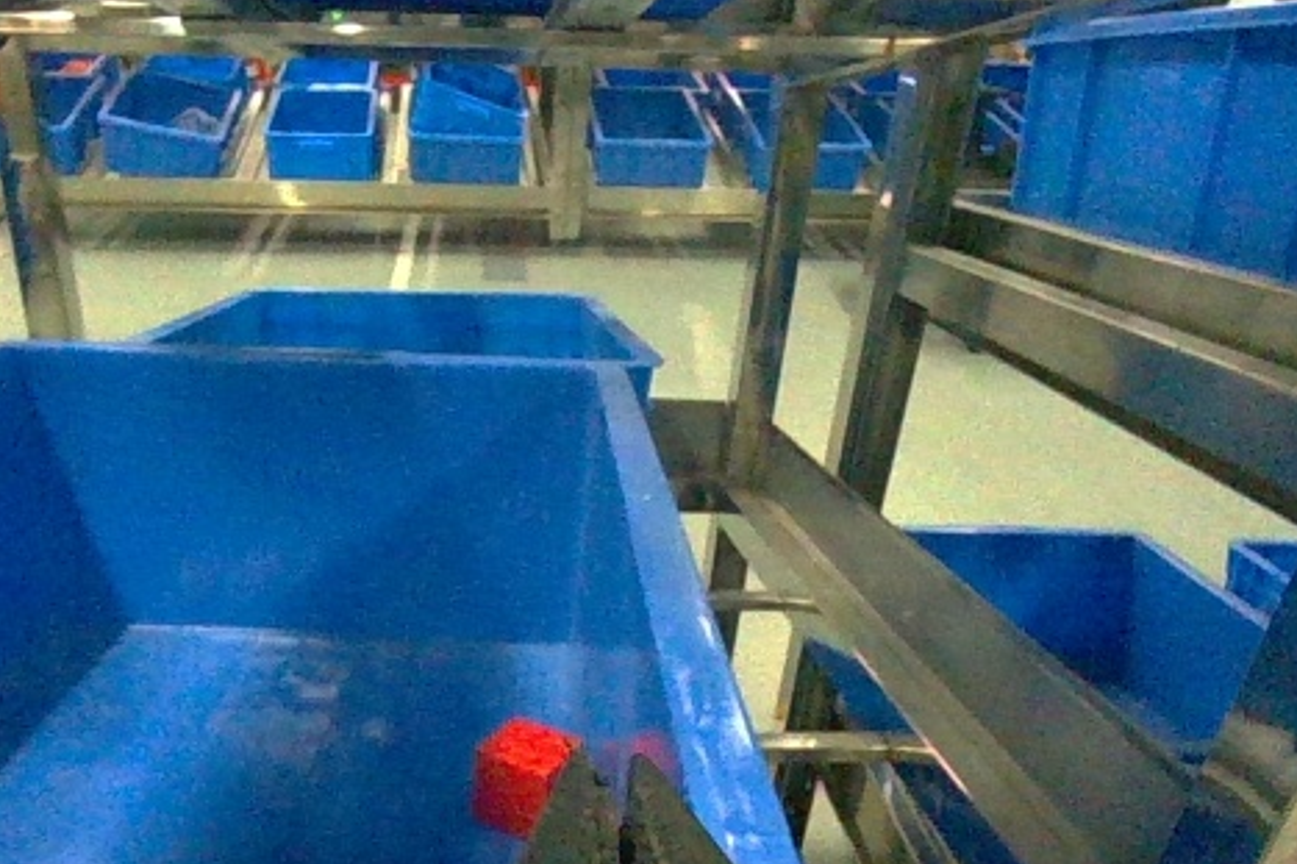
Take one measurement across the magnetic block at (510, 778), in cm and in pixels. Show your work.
Real size ≈ 5.0 cm
Endpoints: (487, 823), (540, 722)
Size in the image = sqrt((540 - 487)^2 + (823 - 722)^2) = 114 px
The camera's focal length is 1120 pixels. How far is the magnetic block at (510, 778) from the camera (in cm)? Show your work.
Depth = focal length * real size / size in the image = 1120 * 5.0 / 114 = 49.1 cm
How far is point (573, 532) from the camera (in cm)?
62.8
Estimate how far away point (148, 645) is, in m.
0.644
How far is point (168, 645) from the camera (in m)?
0.644
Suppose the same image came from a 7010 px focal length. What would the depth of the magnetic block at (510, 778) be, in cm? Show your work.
Depth = focal length * real size / size in the image = 7010 * 5.0 / 114 = 307.5 cm
